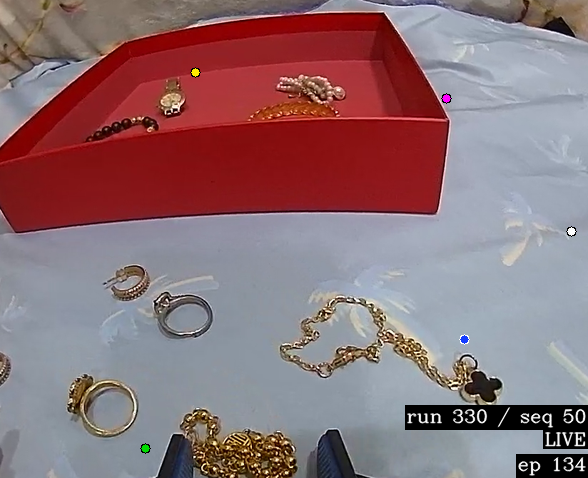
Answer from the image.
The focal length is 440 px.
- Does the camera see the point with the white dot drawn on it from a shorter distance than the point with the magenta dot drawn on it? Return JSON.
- {"result": true}
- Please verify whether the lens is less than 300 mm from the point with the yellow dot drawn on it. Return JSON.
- {"result": false}
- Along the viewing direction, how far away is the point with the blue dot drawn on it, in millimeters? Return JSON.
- {"result_mm": 148}
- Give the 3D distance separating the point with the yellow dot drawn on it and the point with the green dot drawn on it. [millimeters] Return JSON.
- {"result_mm": 364}
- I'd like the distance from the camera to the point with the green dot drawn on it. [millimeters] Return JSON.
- {"result_mm": 122}
